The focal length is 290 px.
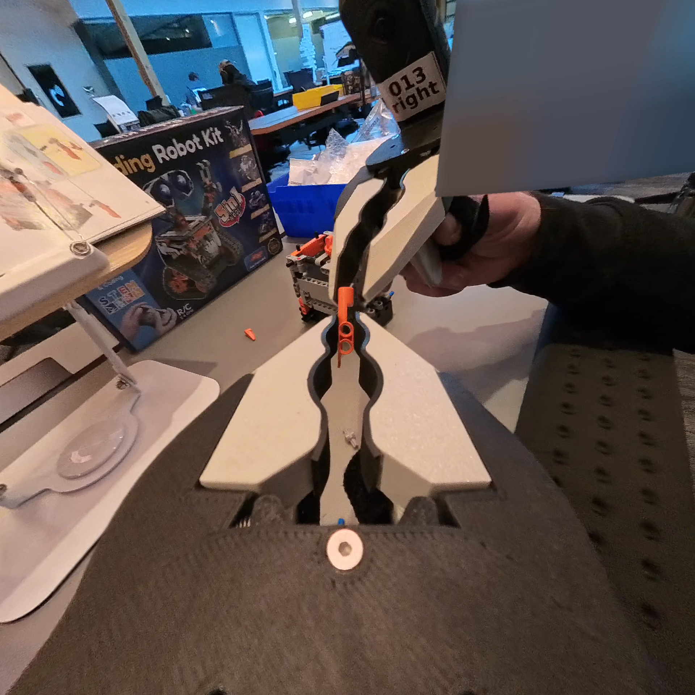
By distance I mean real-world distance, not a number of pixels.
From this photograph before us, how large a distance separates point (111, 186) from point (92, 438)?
0.802ft

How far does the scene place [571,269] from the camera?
0.235 m

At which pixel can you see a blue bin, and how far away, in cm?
(300, 203), 54.2 cm

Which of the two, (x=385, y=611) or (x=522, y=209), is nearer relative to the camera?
(x=385, y=611)

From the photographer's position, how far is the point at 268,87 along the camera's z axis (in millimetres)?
3530

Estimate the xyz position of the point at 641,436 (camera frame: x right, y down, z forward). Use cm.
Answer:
(20.4, 6.2, 20.3)

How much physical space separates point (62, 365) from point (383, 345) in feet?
1.750

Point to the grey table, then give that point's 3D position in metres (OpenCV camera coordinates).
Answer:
(233, 361), at (-0.144, 0.017, 0.367)

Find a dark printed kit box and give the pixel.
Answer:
(188, 225)

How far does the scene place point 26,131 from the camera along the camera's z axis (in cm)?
23.7

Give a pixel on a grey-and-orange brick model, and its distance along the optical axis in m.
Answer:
[312, 270], 0.343 m

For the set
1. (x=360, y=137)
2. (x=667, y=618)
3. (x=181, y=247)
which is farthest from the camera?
(x=360, y=137)

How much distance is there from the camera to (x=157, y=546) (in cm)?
5.3

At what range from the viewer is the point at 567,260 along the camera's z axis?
0.761 feet

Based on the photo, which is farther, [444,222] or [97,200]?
[97,200]

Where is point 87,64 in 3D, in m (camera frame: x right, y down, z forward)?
(-4.306, -4.690, 4.828)

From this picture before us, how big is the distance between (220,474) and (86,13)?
811.4 centimetres

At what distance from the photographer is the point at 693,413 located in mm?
939

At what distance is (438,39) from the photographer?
0.550ft

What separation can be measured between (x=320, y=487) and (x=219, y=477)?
0.578 feet

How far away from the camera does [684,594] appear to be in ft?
0.481

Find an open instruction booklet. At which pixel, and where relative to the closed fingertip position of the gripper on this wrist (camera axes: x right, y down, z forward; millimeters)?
(56, 176), offset (-235, -122, 84)
